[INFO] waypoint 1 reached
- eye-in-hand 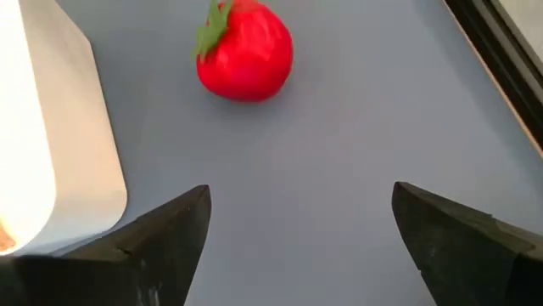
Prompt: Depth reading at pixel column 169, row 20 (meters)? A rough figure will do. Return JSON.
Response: {"estimate_m": 0.24}

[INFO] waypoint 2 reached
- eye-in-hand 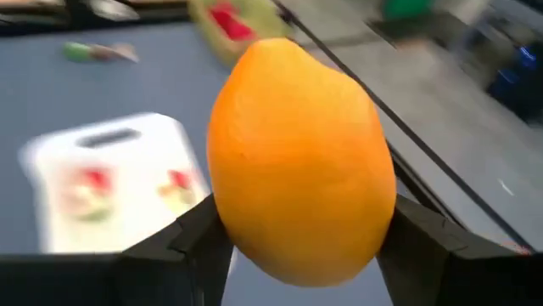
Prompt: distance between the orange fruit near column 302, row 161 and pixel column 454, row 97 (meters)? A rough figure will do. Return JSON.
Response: {"estimate_m": 2.69}

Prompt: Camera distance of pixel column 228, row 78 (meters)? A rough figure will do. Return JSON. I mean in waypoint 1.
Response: {"estimate_m": 0.17}

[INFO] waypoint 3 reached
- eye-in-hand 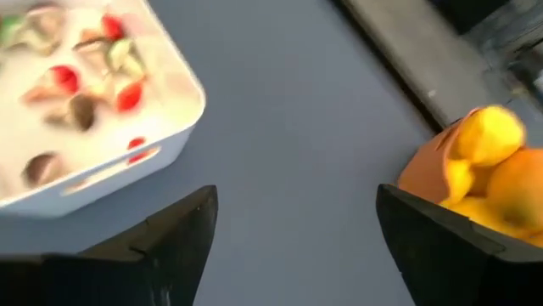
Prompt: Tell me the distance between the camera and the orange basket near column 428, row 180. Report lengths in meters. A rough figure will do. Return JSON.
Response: {"estimate_m": 0.27}

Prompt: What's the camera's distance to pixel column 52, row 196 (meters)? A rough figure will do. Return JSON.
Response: {"estimate_m": 0.15}

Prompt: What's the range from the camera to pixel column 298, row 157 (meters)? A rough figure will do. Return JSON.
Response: {"estimate_m": 0.30}

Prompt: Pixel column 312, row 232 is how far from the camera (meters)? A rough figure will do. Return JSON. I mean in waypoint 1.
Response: {"estimate_m": 0.20}

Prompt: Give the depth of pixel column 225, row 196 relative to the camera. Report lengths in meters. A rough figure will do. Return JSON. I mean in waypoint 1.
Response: {"estimate_m": 0.21}

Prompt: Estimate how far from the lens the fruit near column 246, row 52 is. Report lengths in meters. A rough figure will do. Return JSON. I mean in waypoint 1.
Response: {"estimate_m": 0.17}

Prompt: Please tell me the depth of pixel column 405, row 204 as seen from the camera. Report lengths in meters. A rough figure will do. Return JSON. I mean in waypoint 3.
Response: {"estimate_m": 0.09}

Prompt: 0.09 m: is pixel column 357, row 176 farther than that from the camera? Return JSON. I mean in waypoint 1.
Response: {"estimate": true}

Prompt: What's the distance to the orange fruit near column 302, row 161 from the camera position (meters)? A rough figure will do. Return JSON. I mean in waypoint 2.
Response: {"estimate_m": 0.07}

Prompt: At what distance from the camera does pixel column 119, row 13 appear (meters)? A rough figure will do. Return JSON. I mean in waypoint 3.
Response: {"estimate_m": 0.24}

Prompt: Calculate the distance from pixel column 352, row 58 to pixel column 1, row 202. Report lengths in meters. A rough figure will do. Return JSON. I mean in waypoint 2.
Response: {"estimate_m": 2.41}

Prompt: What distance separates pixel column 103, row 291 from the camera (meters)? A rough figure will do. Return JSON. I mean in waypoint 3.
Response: {"estimate_m": 0.05}

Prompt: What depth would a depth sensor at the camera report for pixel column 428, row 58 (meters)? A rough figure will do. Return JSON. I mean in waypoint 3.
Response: {"estimate_m": 1.99}

